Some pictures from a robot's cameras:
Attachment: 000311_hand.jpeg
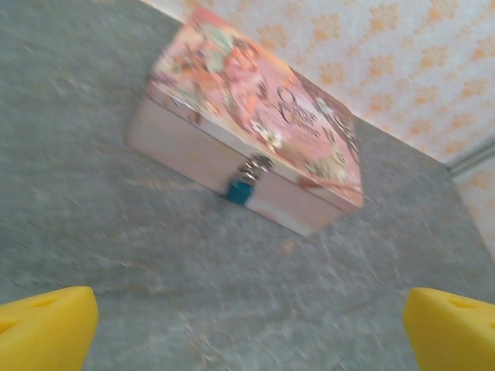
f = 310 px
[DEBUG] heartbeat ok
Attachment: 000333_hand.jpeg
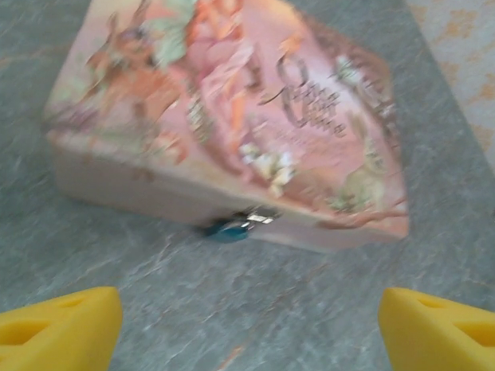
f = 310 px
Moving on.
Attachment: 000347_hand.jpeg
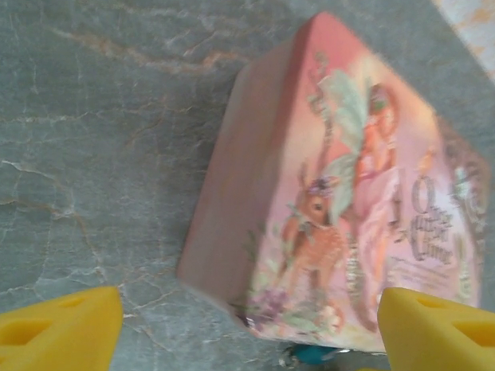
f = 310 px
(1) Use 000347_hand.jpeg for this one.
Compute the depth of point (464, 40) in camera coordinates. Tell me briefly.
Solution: Roughly 49.1 cm from the viewpoint.
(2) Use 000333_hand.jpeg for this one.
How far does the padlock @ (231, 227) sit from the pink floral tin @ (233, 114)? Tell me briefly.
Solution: Close to 7.5 cm.
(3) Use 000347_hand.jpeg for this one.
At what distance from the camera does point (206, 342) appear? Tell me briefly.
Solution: Point (206, 342) sits about 21.7 cm away.
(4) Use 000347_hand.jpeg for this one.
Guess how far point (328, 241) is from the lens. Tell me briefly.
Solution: The depth is 16.7 cm.
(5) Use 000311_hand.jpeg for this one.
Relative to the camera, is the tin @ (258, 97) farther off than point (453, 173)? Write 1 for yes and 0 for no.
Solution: 0
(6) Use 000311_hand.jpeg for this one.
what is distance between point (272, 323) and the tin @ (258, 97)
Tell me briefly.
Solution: roughly 22.6 cm
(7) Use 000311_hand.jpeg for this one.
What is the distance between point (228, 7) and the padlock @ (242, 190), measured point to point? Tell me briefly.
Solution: Best guess: 34.3 cm.
